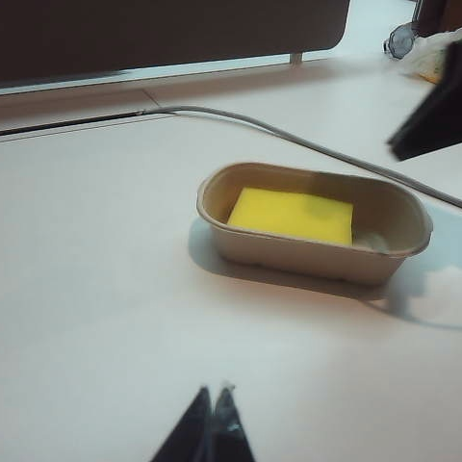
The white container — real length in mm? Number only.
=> 179
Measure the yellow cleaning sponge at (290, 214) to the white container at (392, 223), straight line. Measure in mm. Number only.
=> 95
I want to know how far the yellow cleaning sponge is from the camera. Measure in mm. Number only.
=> 374
